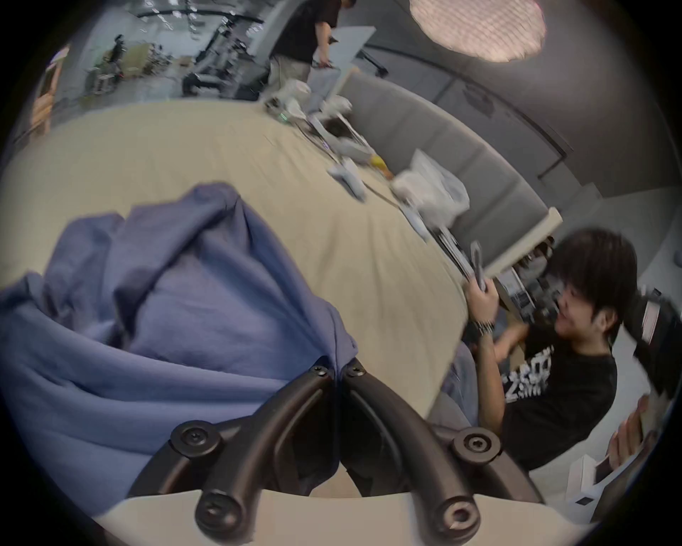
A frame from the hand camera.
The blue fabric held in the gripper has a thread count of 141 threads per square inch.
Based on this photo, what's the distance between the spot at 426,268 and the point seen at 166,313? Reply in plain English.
My estimate is 411 millimeters.
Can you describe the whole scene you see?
Your dark gripper jaws are holding a bunched piece of blue fabric over a wide surface covered with a pale yellow sheet. A dark-haired person in a black shirt sits at the right holding a device, and another person in dark clothing stands in the background. A grey padded board with a white plastic bag and other items beside it runs along the far side, and a bright round light hangs above.
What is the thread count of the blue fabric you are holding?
The blue fabric has a thread count of 141 threads per square inch.
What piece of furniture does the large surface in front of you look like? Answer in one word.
Bed
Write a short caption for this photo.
A robot gripper pinches blue fabric over a pale yellow sheet while a smiling person in a black shirt sits nearby.
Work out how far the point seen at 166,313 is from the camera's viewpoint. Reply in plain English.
It's roughly 104 millimeters from the lens.
